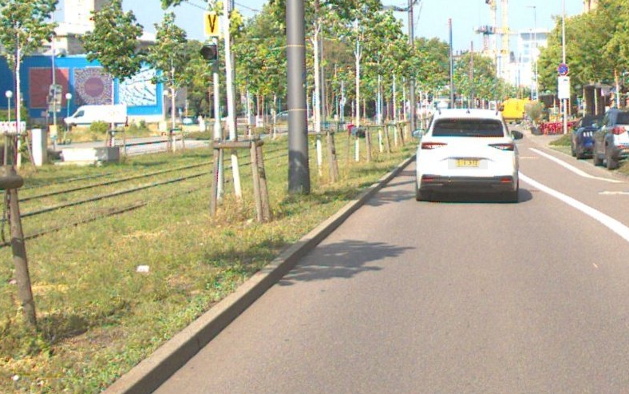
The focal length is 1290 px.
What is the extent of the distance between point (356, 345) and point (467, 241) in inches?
272

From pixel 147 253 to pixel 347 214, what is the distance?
15.3ft

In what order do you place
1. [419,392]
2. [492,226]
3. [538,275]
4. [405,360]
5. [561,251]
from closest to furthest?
[419,392]
[405,360]
[538,275]
[561,251]
[492,226]

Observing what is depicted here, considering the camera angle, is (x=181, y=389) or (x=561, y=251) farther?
(x=561, y=251)

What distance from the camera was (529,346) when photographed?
8.58 metres

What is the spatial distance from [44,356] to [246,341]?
1.41 meters

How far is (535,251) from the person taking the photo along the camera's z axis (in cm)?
1418

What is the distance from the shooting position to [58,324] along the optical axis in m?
9.13

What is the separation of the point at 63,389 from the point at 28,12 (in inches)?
1292

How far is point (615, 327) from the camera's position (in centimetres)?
914

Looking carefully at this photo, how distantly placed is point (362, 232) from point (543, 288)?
5837mm

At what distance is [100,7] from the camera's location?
160ft

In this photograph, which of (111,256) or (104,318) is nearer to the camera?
(104,318)

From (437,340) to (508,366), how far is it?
41.2 inches

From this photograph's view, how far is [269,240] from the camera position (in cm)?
1450

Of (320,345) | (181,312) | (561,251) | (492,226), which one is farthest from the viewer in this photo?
(492,226)

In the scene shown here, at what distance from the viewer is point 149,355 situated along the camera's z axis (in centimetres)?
792

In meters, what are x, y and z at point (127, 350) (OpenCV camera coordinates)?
(-1.12, 0.88, 8.14)

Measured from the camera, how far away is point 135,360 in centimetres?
776

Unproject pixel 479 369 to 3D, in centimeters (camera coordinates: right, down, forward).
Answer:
(99, 100, 782)

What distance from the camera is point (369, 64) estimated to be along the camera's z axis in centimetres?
4671

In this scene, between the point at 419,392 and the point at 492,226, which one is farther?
the point at 492,226

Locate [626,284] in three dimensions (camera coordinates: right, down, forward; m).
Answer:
(2.80, 0.76, 11.44)
